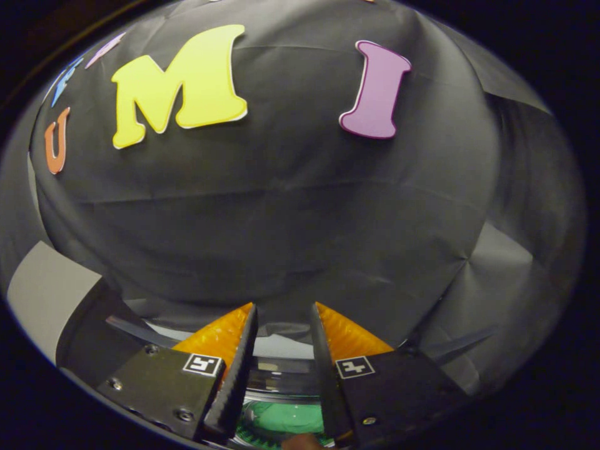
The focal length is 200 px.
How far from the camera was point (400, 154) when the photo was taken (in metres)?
0.411

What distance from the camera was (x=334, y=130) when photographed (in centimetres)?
37.7

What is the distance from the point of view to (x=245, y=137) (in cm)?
36.8

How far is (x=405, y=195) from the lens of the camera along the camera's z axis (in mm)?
470

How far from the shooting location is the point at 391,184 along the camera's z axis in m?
0.466

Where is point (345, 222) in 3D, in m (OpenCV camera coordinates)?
(0.122, -0.007, 0.534)

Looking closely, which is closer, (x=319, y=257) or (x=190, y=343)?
(x=190, y=343)

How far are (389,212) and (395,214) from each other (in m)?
0.019

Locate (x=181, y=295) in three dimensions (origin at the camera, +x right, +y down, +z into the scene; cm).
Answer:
(-52.8, 36.5, 73.5)

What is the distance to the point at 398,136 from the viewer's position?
0.386m

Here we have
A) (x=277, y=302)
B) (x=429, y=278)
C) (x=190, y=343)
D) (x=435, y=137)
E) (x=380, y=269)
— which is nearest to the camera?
(x=190, y=343)

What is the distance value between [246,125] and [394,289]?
0.686 m

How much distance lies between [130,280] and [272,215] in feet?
2.739

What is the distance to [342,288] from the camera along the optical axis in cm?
69.2

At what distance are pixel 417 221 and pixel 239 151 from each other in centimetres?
48.5

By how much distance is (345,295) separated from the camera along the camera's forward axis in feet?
2.321

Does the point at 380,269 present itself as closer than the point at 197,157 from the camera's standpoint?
No

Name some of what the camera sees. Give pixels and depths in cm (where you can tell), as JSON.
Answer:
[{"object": "round washing machine", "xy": [285, 384]}, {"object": "creased black cloth wall", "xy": [273, 207], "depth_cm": 48.6}]
